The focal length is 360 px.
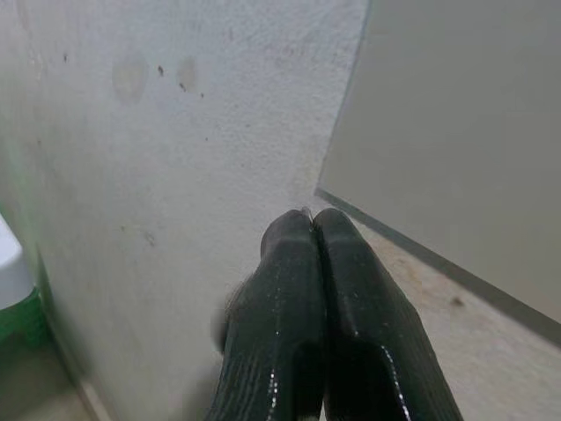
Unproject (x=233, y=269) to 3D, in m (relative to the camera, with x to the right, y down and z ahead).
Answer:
(-0.038, 0.048, 0.291)

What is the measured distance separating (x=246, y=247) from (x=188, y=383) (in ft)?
0.824

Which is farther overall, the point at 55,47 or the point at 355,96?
the point at 55,47

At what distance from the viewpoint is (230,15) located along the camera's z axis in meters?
0.222

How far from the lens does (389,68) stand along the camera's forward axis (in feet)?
0.509

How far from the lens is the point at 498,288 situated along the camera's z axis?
14.7 centimetres

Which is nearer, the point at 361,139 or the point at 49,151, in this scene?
the point at 361,139

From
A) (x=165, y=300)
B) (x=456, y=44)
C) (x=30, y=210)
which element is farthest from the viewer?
(x=30, y=210)

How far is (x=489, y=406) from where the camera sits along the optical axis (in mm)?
163

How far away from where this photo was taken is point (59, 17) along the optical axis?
0.429 meters

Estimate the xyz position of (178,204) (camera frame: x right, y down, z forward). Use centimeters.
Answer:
(-9.5, -0.5, 33.2)

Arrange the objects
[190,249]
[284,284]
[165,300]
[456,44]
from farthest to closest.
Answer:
[165,300]
[190,249]
[456,44]
[284,284]

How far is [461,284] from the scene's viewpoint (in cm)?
15.8

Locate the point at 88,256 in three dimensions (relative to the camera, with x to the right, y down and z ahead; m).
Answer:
(-0.322, 0.077, 0.600)

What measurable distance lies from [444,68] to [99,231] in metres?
0.517

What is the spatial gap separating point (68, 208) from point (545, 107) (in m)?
0.672

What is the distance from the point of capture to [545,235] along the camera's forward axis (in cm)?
12.9

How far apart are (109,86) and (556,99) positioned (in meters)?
0.386

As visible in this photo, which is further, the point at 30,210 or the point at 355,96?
the point at 30,210

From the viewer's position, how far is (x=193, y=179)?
302 millimetres

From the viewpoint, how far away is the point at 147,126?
13.28 inches

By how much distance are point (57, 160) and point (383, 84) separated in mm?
595

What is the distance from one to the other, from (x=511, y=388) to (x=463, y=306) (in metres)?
0.038
